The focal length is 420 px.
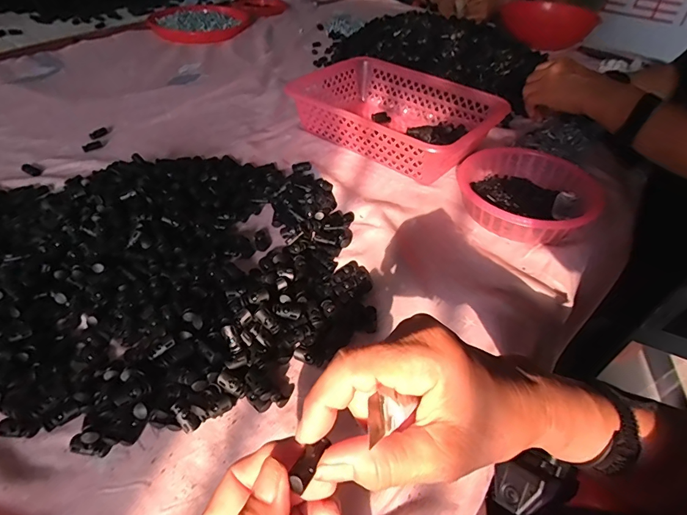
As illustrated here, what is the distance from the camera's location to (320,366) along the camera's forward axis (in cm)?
38.1

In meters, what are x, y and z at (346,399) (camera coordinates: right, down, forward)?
(0.001, 0.067, 0.196)

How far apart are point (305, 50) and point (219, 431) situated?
872 mm

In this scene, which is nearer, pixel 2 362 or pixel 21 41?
pixel 2 362

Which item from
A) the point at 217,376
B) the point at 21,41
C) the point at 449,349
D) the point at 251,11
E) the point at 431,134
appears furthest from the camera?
the point at 251,11

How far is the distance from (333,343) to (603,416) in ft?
0.71

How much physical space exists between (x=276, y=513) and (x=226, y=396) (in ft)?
0.60

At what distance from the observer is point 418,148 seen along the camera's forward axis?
0.54m

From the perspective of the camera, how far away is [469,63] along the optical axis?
2.655 feet

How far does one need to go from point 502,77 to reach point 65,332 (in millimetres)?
822

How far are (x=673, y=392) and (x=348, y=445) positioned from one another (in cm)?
108.0

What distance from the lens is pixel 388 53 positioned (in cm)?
82.3

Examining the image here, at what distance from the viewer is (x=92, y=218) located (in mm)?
449

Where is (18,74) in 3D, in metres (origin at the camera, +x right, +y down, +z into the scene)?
(-0.614, -0.346, 0.776)

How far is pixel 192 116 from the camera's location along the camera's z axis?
714mm

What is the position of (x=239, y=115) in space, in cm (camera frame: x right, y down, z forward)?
(-18.1, -24.8, 72.5)

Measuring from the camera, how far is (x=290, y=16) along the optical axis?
1103 millimetres

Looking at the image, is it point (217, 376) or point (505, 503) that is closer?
point (505, 503)

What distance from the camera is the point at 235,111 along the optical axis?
2.411ft

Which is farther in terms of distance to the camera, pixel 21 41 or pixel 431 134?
pixel 21 41

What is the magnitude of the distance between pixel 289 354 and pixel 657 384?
0.98 m

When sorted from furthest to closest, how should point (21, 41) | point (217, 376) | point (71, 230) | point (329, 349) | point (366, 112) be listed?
point (21, 41) > point (366, 112) > point (71, 230) > point (329, 349) > point (217, 376)

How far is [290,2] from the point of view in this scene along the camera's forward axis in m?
1.24
